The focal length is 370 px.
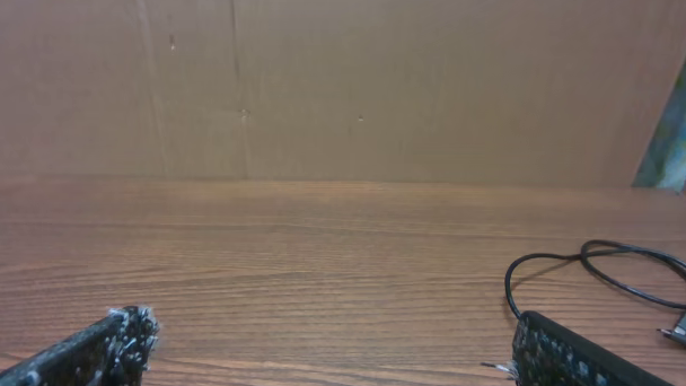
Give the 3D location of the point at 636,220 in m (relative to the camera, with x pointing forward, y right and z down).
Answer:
(0.522, 0.418, 0.039)

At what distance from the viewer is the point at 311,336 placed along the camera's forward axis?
32.5cm

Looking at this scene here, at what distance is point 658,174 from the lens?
0.621 metres

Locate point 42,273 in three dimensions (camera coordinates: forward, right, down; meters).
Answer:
(0.398, -0.334, 0.090)

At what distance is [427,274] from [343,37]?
36.3 centimetres

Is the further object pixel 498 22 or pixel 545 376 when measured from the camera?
pixel 498 22

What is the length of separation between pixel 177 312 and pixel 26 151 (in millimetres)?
525

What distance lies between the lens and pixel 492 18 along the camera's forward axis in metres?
0.529

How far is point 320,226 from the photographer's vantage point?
19.60 inches

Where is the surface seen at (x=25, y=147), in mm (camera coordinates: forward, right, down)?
(628, -558, -80)

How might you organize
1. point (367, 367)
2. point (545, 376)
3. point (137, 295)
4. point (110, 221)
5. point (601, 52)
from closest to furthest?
point (545, 376) → point (367, 367) → point (137, 295) → point (110, 221) → point (601, 52)

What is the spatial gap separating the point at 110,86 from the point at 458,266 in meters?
0.593

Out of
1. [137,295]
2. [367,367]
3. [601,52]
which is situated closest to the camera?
[367,367]

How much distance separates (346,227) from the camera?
49.5cm

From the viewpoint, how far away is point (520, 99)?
576mm

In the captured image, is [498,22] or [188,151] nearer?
[498,22]

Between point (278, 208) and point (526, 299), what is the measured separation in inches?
13.48

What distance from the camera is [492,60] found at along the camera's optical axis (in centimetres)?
55.3

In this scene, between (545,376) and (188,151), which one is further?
(188,151)

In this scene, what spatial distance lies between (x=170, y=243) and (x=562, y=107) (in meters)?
0.610

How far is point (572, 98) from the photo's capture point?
22.58 inches

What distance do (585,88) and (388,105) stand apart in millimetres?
303

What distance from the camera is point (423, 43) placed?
545 mm
